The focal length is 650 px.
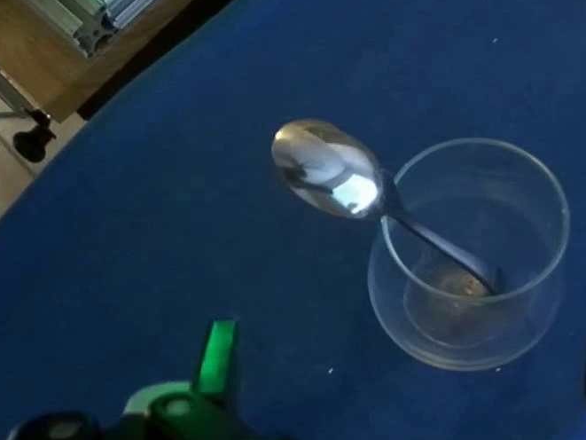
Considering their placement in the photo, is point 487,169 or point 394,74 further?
point 394,74

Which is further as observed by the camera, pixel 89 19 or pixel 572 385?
pixel 89 19

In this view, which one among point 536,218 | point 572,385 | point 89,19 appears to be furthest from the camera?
point 89,19

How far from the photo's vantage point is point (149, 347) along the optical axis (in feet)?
1.18

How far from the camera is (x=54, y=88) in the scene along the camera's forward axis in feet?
1.81

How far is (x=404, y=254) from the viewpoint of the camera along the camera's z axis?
365 mm

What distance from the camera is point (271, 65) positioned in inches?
16.45

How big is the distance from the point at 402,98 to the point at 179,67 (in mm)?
143

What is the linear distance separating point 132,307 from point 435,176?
19.1cm

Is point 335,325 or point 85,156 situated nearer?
point 335,325

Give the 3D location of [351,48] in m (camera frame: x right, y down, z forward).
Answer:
(0.037, -0.108, 0.417)

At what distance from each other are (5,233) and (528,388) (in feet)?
1.02

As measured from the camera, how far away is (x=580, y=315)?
343 millimetres

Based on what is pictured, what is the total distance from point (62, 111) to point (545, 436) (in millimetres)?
451

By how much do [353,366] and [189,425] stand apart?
246mm

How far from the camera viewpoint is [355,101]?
0.40 m

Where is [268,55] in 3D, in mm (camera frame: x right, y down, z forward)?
(-16, -104, 421)

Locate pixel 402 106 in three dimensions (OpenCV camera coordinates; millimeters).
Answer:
(66, -69, 399)

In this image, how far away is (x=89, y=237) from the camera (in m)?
0.39

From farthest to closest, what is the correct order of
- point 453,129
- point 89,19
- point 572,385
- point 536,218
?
1. point 89,19
2. point 453,129
3. point 536,218
4. point 572,385

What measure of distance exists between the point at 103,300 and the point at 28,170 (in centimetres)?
115.4

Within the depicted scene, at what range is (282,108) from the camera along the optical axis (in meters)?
0.41

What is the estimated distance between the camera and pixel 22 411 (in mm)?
355
